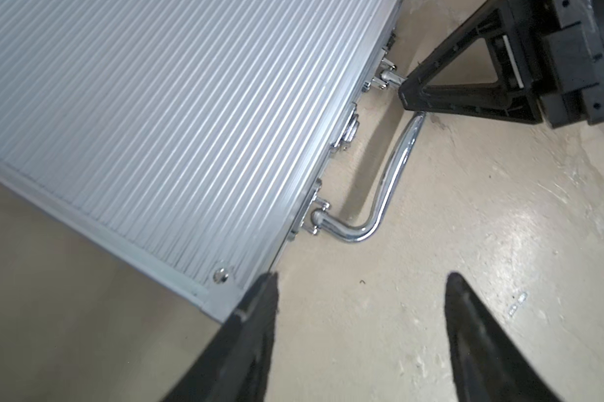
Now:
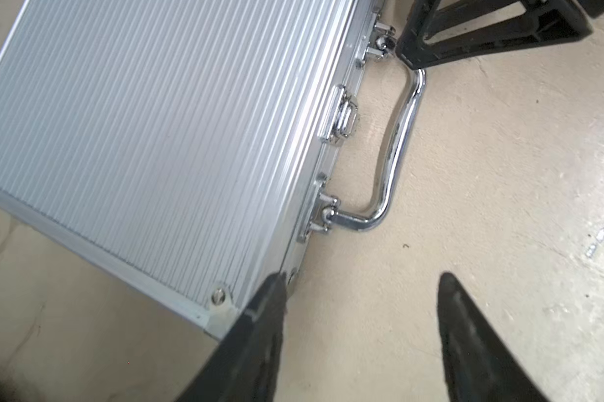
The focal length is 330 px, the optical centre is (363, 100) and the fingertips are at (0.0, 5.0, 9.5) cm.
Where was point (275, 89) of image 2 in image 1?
[303, 91]
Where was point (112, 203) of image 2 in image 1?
[98, 169]
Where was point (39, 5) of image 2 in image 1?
out of view
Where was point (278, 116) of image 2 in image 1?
[302, 116]
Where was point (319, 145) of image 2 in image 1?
[326, 152]
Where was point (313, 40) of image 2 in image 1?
[343, 58]
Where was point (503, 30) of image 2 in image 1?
[485, 100]
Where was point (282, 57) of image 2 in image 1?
[313, 64]
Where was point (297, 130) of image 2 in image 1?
[317, 134]
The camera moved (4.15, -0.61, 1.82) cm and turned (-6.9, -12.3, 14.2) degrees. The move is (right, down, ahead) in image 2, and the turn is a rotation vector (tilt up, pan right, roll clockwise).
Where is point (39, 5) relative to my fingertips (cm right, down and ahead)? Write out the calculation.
Match in image 1: out of view, so can't triangulate
Depth by eye ≈ 19.8 cm
Right of the camera ≈ -19.5 cm
Down from the camera ≈ -5.4 cm
From the fingertips = (right, down, depth) - fingertips = (-19.5, -5.4, 19.8) - (0.0, 5.0, 9.5) = (-19.5, -10.4, 10.3) cm
Would the fingertips close on that exact spot? no
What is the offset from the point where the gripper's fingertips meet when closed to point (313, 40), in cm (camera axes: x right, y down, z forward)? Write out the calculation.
Match in image 1: (343, 58)
Lens distortion: small
Without the rotation = (343, 58) rotated by (6.9, 12.3, -14.2) degrees = (399, 14)
Disparity in x = 399 - 313 = 86 px
Pixels from centre = 399 - 363 = 36 px
Depth = (focal length * move right - pixels from centre * move ahead) / disparity = (330 * 4.15 - 36 * 1.82) / 86 = (1369.5 - 65.52) / 86 = 1303.98 / 86 = 15.2 cm
Right of the camera = (x - centre x) * depth / focal length = (313 - 363) * 15.2 / 330 = -2.3 cm
Down from the camera = (y - centre y) * depth / focal length = (40 - 100) * 15.2 / 330 = -2.8 cm
From the fingertips = (right, down, depth) - fingertips = (-2.3, -2.8, 15.2) - (0.0, 5.0, 9.5) = (-2.3, -7.8, 5.7) cm
Would the fingertips close on that exact spot? no
